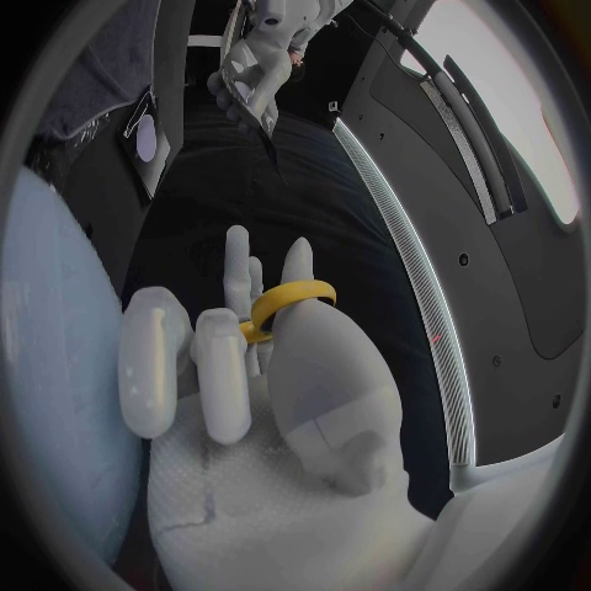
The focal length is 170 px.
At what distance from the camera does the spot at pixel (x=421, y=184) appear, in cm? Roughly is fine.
108 centimeters
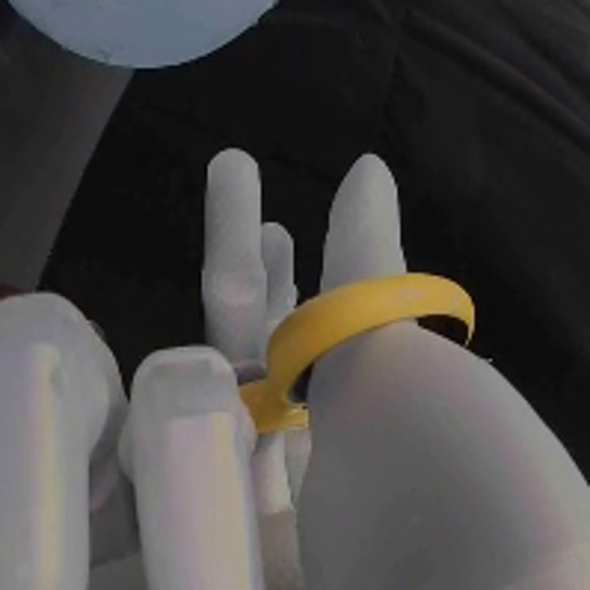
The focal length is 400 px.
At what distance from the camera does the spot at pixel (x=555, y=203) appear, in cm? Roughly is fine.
88 centimeters
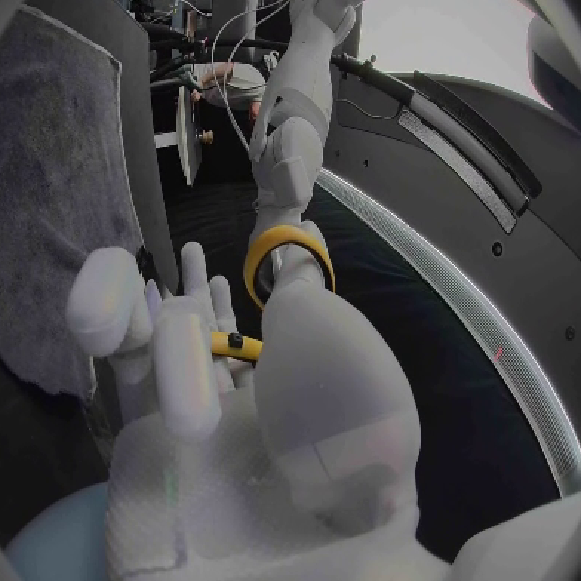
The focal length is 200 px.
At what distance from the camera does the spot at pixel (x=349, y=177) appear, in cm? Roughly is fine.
215 centimeters
